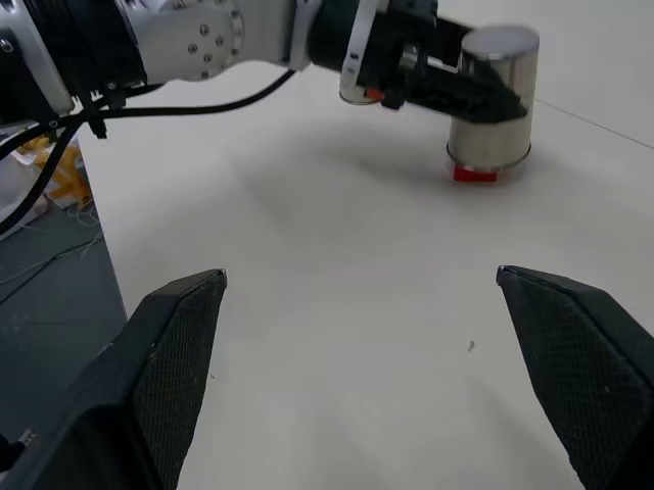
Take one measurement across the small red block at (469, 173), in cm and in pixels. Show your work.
True size ≈ 3.0 cm
Endpoints: (454, 172), (497, 175)
Size in the image = √((497 - 454)² + (175 - 172)²) = 43 px
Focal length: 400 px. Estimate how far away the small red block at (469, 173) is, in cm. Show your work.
Depth = focal length · true size / size in the image = 400 · 3.0 / 43 = 27.9 cm
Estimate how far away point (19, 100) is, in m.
0.20
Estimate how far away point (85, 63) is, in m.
0.21
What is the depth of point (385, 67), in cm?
23.4
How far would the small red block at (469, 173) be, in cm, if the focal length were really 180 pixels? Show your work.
Depth = focal length · true size / size in the image = 180 · 3.0 / 43 = 12.6 cm
